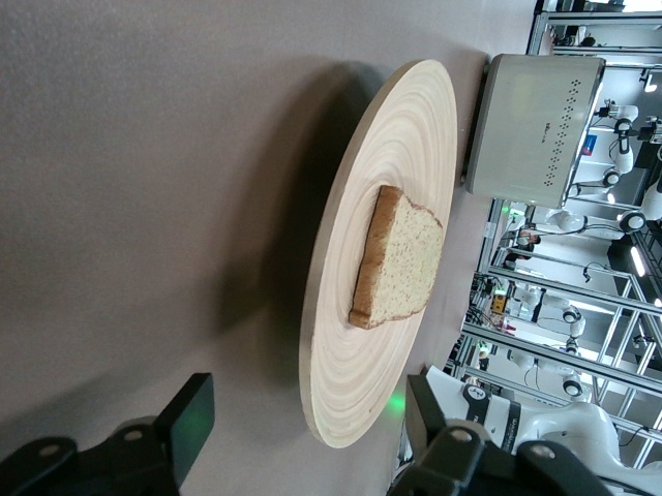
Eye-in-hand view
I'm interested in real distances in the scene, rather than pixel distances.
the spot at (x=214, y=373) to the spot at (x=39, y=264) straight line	11 centimeters.
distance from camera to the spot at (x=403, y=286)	37 centimeters.
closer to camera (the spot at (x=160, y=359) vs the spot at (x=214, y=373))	The spot at (x=160, y=359).
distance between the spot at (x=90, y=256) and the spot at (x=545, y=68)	73 centimeters.
